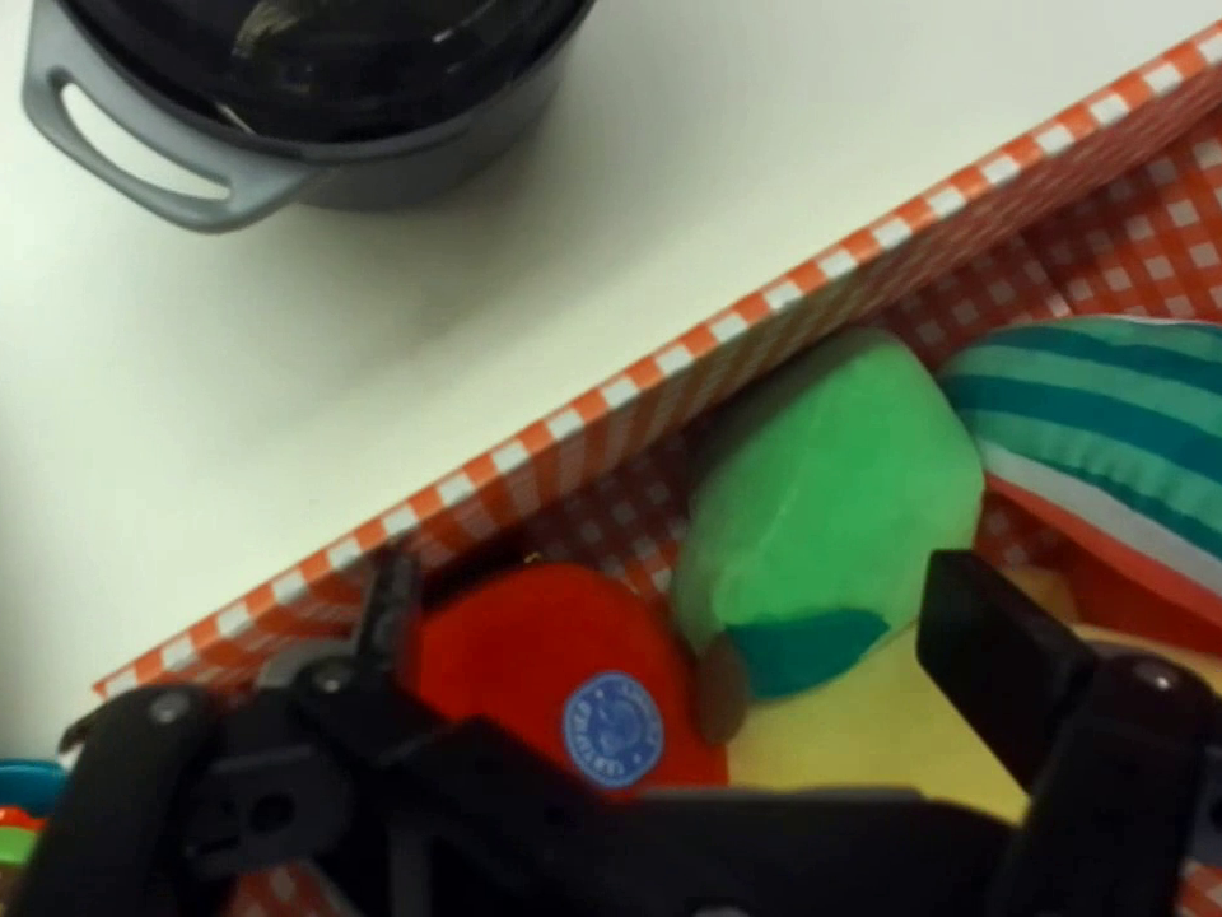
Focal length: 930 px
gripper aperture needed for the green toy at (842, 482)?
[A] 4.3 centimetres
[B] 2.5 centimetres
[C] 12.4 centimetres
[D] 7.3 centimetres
D
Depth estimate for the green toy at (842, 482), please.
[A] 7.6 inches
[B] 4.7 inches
A
